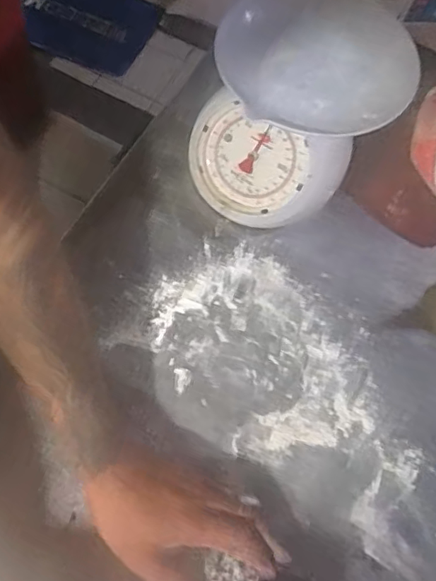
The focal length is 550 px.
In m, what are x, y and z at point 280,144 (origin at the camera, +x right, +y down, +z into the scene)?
(0.065, -0.162, 0.605)

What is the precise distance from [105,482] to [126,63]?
146.2cm

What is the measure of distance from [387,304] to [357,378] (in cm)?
9.3

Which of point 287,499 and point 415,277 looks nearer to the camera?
point 287,499

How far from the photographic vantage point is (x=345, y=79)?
54.1 cm

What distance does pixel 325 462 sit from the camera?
59.6 centimetres

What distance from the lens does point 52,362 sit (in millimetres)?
422

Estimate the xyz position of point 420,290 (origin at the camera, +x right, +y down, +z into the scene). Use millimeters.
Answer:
(222, -5, 673)

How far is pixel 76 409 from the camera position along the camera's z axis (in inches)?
17.40

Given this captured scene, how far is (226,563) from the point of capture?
0.481m

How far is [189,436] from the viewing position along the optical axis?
58.1 centimetres

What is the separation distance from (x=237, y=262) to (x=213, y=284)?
41mm

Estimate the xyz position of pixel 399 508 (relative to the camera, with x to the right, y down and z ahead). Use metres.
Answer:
(0.168, 0.204, 0.594)

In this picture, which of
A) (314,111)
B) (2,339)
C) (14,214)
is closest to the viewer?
(14,214)

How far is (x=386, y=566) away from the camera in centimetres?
57.1

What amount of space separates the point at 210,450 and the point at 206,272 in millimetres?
189

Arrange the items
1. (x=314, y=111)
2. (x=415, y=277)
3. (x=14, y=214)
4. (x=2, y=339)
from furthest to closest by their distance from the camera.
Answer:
(x=415, y=277)
(x=314, y=111)
(x=2, y=339)
(x=14, y=214)

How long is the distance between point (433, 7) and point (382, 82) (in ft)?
1.011

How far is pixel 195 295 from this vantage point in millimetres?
629

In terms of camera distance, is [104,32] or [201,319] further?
[104,32]

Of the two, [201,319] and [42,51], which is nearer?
[201,319]

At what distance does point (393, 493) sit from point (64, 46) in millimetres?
1552

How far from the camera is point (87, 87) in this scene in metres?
1.622
